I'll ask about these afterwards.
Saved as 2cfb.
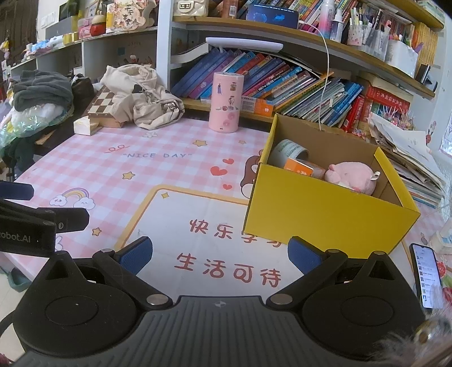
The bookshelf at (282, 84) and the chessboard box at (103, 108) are 567 mm apart.
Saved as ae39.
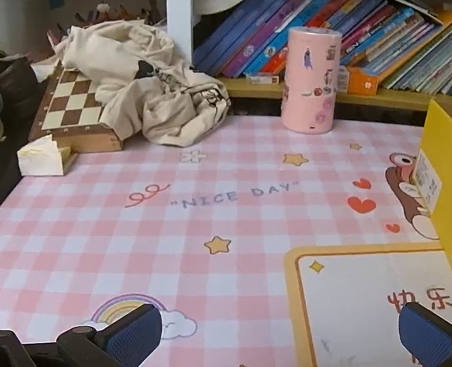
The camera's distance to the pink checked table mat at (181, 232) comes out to 382 mm.
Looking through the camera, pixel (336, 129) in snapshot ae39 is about 599 mm away.
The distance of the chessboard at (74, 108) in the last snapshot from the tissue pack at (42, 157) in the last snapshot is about 97 mm.
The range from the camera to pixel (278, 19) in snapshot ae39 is 642 mm.
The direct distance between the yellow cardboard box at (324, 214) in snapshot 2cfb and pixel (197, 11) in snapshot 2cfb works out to 622 mm.
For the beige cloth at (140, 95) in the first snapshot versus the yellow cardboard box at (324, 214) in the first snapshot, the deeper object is the beige cloth.
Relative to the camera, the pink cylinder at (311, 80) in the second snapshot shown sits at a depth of 536 mm.
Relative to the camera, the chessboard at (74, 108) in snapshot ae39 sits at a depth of 531 mm.
